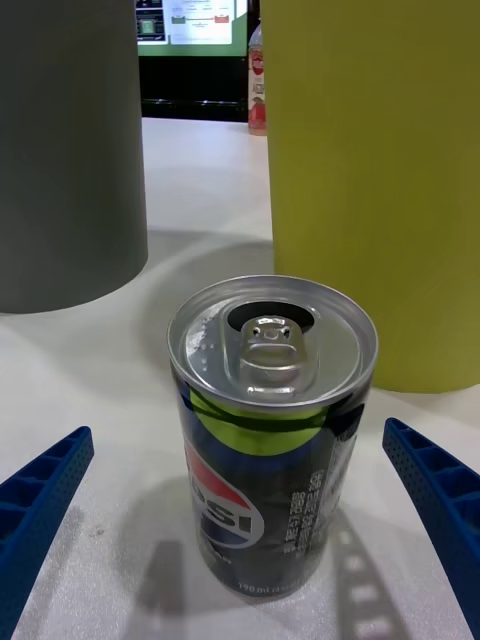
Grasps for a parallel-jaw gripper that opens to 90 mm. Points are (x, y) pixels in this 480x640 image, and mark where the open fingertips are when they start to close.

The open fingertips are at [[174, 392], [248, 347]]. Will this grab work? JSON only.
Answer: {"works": false, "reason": "too_narrow"}

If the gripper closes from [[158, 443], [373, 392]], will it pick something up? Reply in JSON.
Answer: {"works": true}

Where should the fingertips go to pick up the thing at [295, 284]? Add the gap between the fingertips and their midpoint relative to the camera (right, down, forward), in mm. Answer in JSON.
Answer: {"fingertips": [[140, 400], [399, 416]], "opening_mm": 77, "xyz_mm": [9, 25, 116]}

